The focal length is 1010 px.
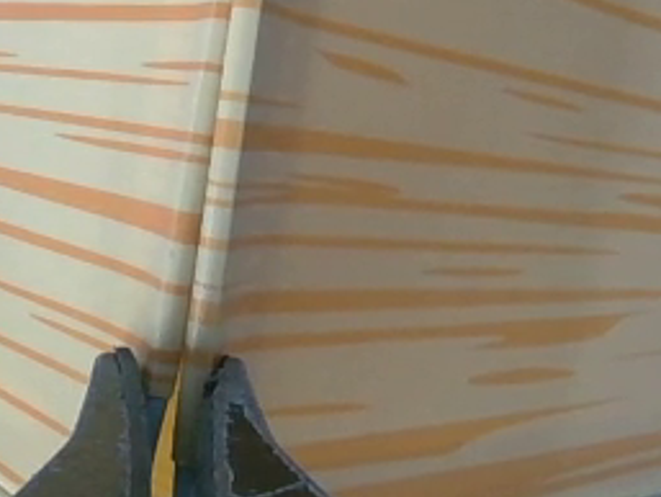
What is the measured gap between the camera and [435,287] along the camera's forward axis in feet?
0.580

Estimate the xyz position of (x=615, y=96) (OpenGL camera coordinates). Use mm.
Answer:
(54, 29, -201)

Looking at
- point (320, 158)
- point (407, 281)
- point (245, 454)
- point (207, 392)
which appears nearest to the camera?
point (245, 454)

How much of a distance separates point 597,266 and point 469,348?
0.130 feet

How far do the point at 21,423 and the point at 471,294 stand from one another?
82mm

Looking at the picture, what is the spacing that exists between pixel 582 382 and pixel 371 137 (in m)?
0.089

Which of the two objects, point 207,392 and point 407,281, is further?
point 407,281

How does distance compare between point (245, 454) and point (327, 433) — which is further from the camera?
point (327, 433)

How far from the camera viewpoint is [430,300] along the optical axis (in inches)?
6.96

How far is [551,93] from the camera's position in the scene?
187mm

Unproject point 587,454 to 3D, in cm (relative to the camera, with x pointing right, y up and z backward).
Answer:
(5.5, -4.5, -22.7)

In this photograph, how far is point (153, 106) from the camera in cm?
14.3

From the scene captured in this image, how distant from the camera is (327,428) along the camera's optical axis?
0.166m

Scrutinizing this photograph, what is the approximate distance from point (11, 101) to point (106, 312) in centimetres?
4.5

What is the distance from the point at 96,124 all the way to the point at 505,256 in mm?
79

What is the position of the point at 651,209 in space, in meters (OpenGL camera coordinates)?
(0.066, 0.008, -0.220)

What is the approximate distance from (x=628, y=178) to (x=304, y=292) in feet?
0.286

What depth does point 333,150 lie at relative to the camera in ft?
0.499

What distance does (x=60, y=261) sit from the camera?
156mm

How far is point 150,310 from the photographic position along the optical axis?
0.141 m

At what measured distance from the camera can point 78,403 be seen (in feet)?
0.497

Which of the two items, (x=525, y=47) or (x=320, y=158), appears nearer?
(x=320, y=158)

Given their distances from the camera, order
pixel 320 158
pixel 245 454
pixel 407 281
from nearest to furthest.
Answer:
pixel 245 454
pixel 320 158
pixel 407 281
